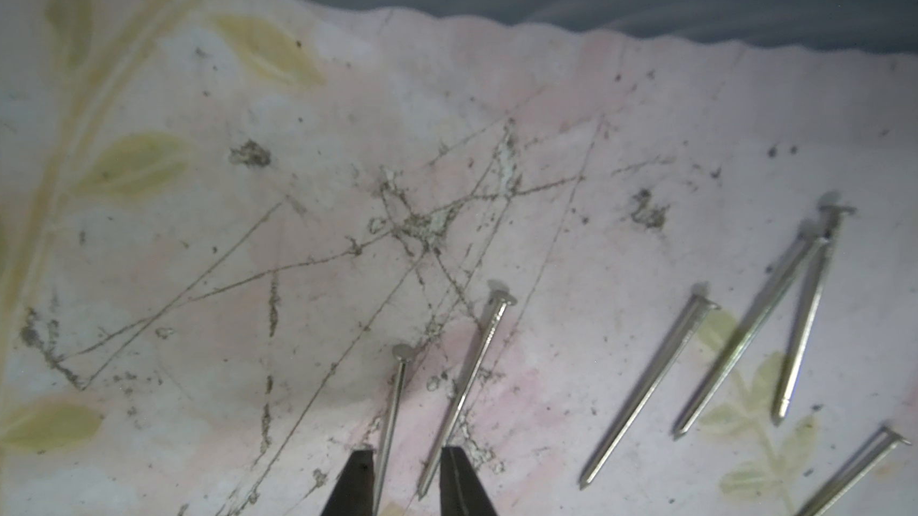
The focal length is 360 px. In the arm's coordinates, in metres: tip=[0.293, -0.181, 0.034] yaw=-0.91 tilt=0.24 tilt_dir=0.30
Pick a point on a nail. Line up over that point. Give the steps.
Nail: at (501, 299)
Where the gripper would land: (403, 415)
Gap right in the image ≈ 0.029 m
Gap up in the image ≈ 0.038 m
Image right, in the arm's axes = (cos(yaw), sin(yaw)) = (cos(-0.91), sin(-0.91)) = (0.614, -0.790)
Image up, in the arm's axes = (-sin(yaw), cos(yaw)) = (0.790, 0.614)
Move = gap right * image right + gap up * image up = 0.029 * (0.614, -0.790) + 0.038 * (0.790, 0.614) = (0.048, 0.000) m
New position = tip + move = (0.293, -0.181) + (0.048, 0.000) = (0.341, -0.181) m
Distance to move = sqrt(0.048^2 + 0.000^2) = 0.048 m
Lined up already (within 0.02 m)? 0.048 >= 0.02, so no
